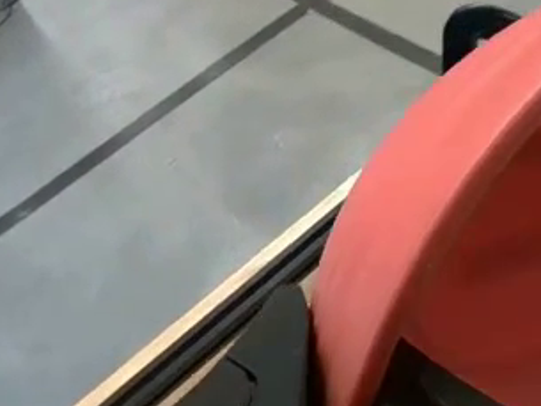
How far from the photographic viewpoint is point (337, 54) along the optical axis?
1943 millimetres

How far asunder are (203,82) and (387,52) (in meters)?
0.65

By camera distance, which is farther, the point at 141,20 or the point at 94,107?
the point at 141,20

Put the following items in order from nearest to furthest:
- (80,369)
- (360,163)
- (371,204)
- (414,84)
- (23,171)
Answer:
(371,204) → (80,369) → (360,163) → (414,84) → (23,171)

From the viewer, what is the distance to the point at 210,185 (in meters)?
1.74

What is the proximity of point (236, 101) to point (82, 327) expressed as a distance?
0.87m

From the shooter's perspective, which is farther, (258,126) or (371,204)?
(258,126)

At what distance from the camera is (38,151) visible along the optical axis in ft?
6.77

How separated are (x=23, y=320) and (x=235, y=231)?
656 mm

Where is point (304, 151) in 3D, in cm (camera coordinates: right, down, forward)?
(10.0, -15.3, 172.3)

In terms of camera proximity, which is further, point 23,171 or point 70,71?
point 70,71

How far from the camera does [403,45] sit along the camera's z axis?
6.186 feet

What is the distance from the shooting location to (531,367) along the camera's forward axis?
0.14m

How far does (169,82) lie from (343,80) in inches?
25.45

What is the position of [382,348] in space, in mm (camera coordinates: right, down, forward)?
(13, 18, 69)

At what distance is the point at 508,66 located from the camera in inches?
3.19

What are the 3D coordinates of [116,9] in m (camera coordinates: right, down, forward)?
(-0.669, -0.837, 2.496)

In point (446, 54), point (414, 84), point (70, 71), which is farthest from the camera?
point (70, 71)

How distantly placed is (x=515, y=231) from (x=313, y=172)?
60.31 inches

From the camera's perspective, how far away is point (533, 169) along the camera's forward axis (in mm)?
129

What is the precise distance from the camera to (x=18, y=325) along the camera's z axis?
1.61 m

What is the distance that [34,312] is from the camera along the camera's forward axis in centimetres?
162.6
